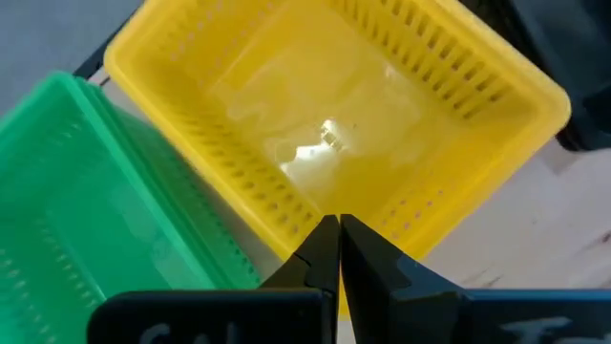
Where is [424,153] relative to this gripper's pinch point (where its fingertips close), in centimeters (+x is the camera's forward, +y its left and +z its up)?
(9.4, -6.6, 3.4)

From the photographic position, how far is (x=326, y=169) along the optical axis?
213mm

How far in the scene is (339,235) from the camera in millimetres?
88

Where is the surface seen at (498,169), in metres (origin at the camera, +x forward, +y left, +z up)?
(0.133, -0.082, 0.003)

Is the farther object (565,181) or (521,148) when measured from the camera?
(565,181)

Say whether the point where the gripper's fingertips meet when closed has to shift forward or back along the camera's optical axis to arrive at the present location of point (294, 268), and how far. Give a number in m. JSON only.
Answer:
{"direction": "back", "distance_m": 0.043}

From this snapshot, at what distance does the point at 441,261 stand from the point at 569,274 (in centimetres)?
8.6

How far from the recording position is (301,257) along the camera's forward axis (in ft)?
0.24

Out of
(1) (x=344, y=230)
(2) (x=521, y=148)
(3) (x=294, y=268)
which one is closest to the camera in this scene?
(3) (x=294, y=268)

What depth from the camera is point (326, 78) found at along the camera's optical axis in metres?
0.21

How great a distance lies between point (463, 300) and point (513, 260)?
0.23 meters

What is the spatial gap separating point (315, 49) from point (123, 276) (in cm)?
23.1

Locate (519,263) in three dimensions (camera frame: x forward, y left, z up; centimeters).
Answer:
(21.8, -15.1, -6.2)

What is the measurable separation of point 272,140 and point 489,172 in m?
0.14

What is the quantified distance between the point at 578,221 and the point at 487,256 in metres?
0.07

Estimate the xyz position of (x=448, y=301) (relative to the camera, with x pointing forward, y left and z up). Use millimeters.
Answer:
(38, -17, -16)

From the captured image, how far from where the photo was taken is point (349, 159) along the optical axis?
0.690 ft

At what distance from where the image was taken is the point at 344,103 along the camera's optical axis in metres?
0.21

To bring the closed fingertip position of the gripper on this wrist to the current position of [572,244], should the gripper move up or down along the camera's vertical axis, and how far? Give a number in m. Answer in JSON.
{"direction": "down", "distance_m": 0.029}

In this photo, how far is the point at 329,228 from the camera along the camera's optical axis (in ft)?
0.30

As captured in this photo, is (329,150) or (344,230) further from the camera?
(329,150)

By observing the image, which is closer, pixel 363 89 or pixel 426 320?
pixel 426 320

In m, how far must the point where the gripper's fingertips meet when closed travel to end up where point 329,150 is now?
0.11

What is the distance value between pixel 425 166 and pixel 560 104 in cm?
8.3

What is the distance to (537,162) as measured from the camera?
0.22 m

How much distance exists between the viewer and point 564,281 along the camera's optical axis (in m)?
0.21

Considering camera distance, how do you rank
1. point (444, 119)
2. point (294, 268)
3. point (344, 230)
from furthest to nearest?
point (444, 119) > point (344, 230) > point (294, 268)
